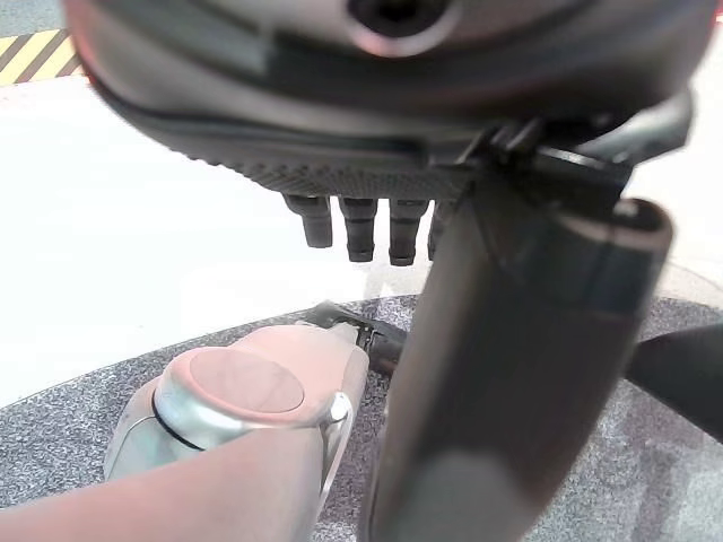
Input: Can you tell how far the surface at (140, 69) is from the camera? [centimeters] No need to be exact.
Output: 5 centimeters
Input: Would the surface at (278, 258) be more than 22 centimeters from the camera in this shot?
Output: yes
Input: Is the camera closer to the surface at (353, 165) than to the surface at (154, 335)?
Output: yes
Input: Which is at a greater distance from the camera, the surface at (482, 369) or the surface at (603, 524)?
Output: the surface at (603, 524)
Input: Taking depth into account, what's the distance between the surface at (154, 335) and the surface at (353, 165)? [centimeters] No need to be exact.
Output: 53 centimeters
